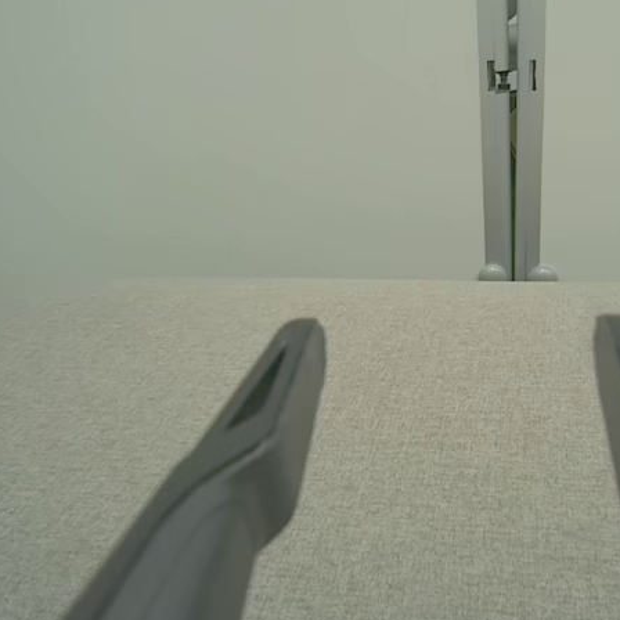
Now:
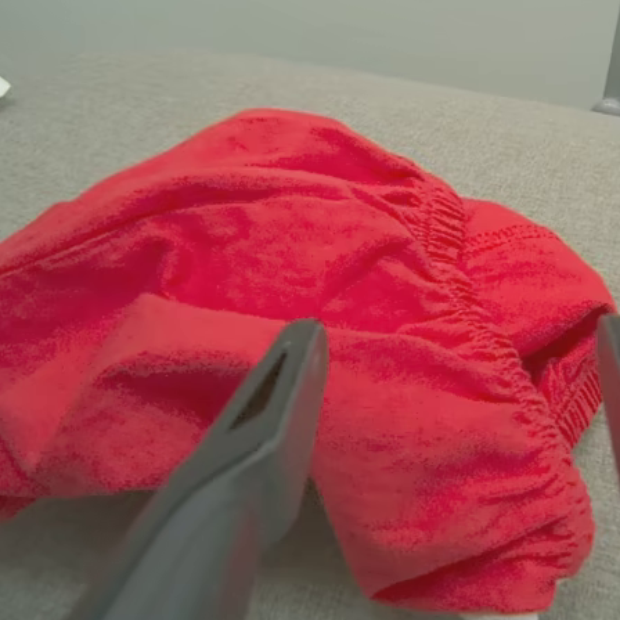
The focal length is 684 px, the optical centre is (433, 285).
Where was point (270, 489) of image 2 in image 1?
on the gripper
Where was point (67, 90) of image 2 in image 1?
[24, 330]
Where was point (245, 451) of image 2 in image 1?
on the gripper
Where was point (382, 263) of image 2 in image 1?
hidden
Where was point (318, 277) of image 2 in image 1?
hidden
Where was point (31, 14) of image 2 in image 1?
out of view
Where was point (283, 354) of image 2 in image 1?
on the gripper
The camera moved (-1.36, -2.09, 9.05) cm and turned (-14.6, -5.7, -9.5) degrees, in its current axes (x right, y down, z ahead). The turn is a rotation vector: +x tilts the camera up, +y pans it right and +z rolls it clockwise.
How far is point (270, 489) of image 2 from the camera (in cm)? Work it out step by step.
Same point in image 1: it moves with the camera, so can't triangulate
Estimated depth ≈ 8.3 cm
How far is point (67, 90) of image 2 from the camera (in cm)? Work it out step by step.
Same point in image 1: (24, 330)
Lens distortion: small
With the camera's turn undone = (24, 330) rotated by (14.6, 5.7, 9.5) degrees = (114, 95)
Shift in x = 114 − 67 = 47 px
Pixels from centre = 114 − 433 = -319 px
Depth = (focal length × move right − pixels from centre × move ahead) ÷ shift = (684 × (-1.36) − (-319) × 9.05) ÷ 47 = (-930.24 − (-2886.95)) ÷ 47 = 1956.71 ÷ 47 = 41.6 cm
